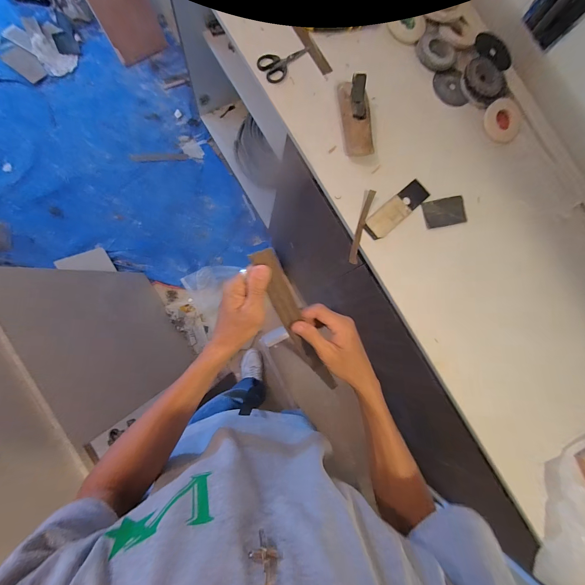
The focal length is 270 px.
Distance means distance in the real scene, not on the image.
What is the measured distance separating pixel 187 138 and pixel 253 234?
0.67 meters

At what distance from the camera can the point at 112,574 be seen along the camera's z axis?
0.17 meters

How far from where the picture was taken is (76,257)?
1.25 meters

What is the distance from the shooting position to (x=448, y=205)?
2.006ft

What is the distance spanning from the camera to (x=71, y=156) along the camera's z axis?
141.2 cm

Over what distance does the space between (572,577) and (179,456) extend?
0.82m

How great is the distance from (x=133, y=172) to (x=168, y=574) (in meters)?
1.69

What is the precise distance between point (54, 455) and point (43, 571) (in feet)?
2.02

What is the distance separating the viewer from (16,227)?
52.61 inches

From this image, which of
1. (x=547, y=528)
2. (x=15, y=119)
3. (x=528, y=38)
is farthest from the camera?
(x=15, y=119)

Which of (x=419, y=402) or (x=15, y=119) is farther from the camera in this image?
(x=15, y=119)

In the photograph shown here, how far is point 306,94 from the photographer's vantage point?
60.4cm

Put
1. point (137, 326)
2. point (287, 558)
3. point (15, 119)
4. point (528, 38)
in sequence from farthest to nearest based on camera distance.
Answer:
1. point (15, 119)
2. point (137, 326)
3. point (528, 38)
4. point (287, 558)

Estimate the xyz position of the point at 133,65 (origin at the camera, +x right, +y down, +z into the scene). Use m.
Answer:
(-0.895, -1.276, 1.546)

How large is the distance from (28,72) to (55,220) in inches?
33.80

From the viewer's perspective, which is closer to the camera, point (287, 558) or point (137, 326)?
point (287, 558)

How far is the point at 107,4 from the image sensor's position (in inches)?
54.96

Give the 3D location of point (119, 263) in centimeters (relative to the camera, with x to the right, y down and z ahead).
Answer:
(-85.1, -14.2, 135.6)

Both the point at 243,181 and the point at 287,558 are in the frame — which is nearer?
the point at 287,558

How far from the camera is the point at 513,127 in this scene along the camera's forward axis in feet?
2.20

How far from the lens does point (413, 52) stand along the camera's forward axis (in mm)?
665

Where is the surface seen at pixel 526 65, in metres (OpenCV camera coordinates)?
(0.584, -0.564, 0.684)

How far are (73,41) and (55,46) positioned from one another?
0.10 meters
